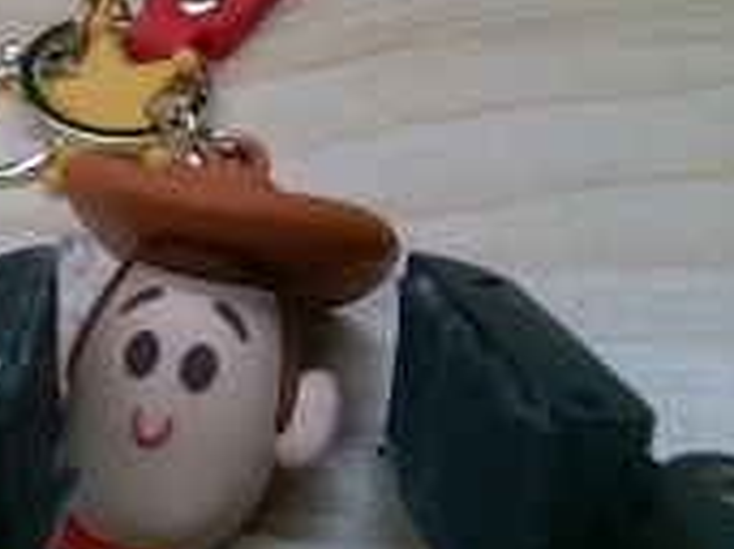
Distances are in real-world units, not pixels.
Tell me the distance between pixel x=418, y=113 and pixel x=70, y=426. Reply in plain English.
Going straight from pixel x=418, y=113 to pixel x=70, y=426 covers 8.3 centimeters.
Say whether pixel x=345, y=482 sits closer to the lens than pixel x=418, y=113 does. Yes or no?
Yes
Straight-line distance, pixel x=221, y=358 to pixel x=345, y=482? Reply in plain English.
Going straight from pixel x=221, y=358 to pixel x=345, y=482 covers 3.7 centimeters.
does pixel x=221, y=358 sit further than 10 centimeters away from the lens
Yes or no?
No
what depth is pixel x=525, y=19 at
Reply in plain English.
Pixel x=525, y=19 appears at a camera distance of 15.9 centimeters.
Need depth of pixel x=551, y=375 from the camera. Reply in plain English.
In this image, the depth of pixel x=551, y=375 is roughly 7.7 centimeters.
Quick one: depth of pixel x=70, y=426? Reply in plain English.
The depth of pixel x=70, y=426 is 8.4 centimeters.
